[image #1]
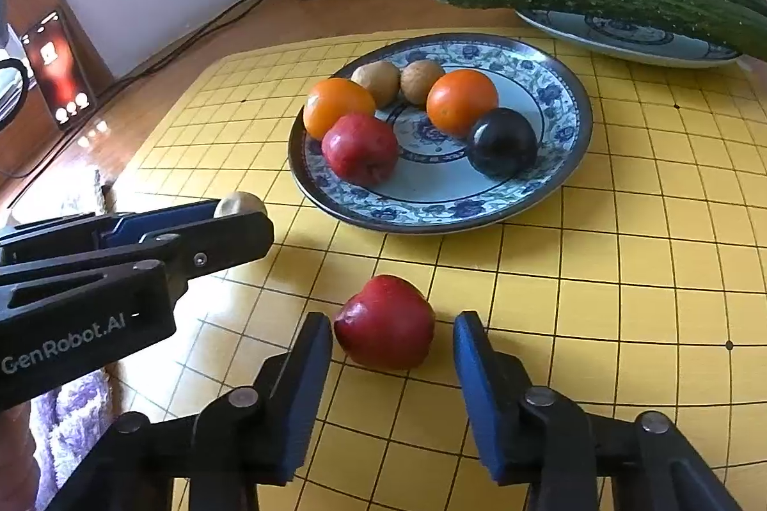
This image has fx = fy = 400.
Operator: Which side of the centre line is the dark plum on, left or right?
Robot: Right.
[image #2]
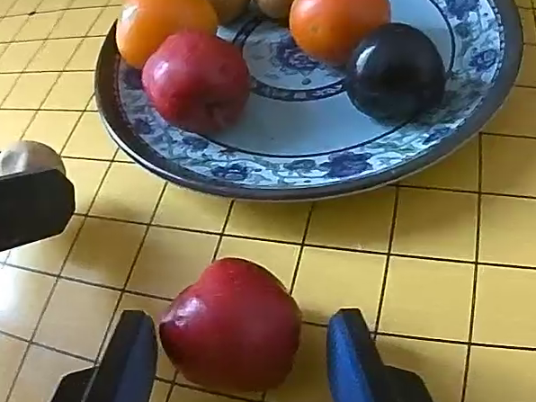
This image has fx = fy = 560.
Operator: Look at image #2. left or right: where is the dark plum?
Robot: Right.
